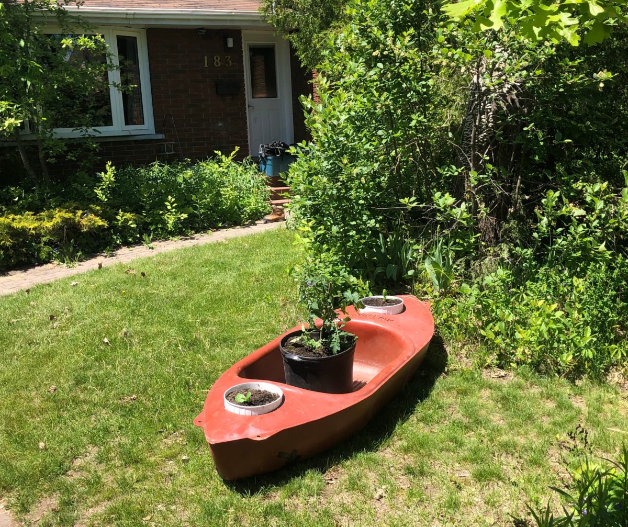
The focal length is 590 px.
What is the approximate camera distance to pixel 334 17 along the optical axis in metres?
10.2

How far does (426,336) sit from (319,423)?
1214 millimetres

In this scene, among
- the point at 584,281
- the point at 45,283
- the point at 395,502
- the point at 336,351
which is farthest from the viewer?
the point at 45,283

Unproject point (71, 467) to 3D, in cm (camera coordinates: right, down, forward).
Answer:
(-133, 112, 325)

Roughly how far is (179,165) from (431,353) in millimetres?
7103

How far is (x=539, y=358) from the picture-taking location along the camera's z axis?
157 inches

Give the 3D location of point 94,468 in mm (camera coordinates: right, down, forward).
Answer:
(-1194, 1113, 3232)

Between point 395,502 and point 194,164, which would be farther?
point 194,164

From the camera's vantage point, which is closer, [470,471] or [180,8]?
[470,471]

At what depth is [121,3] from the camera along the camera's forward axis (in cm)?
1051

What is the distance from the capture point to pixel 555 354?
3.91m

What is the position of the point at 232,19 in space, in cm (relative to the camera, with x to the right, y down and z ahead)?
(-152, -453, 1104)

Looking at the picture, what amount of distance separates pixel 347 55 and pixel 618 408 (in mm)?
3437

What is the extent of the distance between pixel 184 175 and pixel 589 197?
20.9ft

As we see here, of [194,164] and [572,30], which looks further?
[194,164]

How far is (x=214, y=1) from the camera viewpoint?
11.9 meters

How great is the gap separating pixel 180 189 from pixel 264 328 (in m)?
4.54

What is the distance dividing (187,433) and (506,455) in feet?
5.92

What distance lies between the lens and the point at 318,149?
15.7 feet

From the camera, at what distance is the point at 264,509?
2.85 m

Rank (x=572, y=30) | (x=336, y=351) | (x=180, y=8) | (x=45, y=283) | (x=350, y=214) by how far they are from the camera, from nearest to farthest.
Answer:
1. (x=572, y=30)
2. (x=336, y=351)
3. (x=350, y=214)
4. (x=45, y=283)
5. (x=180, y=8)

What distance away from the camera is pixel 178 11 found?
34.1 feet

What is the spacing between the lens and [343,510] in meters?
2.83
